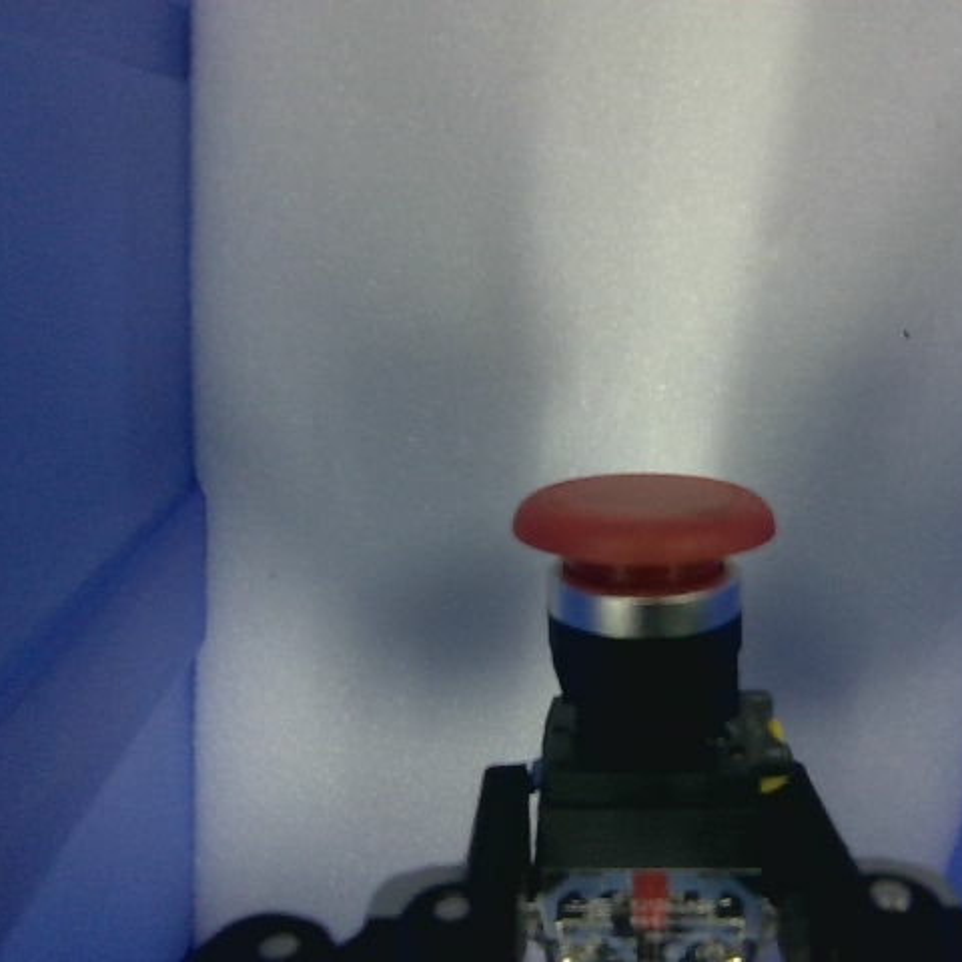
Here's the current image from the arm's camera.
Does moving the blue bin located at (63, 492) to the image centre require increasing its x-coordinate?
yes
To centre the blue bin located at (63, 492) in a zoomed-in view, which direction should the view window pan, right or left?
left
